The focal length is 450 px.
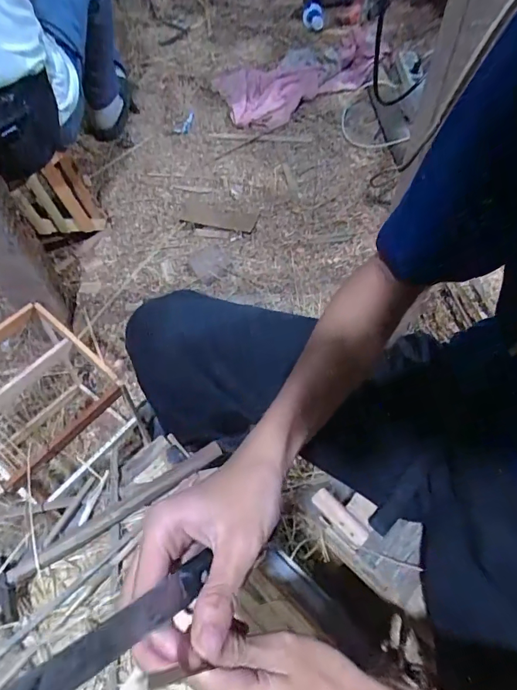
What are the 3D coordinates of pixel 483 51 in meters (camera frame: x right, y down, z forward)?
(0.304, -0.395, 0.604)

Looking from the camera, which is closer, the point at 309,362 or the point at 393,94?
the point at 309,362

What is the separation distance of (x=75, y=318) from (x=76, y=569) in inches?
25.81

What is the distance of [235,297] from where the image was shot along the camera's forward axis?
1062 mm

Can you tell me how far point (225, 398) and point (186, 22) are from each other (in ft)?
4.826

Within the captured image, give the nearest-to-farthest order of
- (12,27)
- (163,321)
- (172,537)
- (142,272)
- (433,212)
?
(172,537), (433,212), (163,321), (12,27), (142,272)

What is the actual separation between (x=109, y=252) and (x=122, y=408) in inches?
18.35

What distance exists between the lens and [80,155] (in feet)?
4.386

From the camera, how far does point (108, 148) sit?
135.2cm

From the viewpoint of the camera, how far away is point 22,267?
0.838 metres

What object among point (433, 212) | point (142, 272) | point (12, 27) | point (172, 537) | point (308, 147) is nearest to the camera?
point (172, 537)

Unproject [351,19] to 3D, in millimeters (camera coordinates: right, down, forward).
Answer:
(285, -1000, 1374)

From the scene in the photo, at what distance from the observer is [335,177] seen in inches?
46.85

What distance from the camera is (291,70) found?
1367 mm

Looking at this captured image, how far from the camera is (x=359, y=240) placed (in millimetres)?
1093

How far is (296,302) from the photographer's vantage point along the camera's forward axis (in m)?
1.067

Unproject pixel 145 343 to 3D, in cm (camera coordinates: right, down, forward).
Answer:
(-13.6, -0.2, 53.6)

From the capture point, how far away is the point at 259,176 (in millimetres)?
1234

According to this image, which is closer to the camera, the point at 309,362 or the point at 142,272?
the point at 309,362

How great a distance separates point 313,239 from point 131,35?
0.922 metres

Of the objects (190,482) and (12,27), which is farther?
(12,27)

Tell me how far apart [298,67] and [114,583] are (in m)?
1.431

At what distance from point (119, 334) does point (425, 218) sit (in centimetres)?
81.7
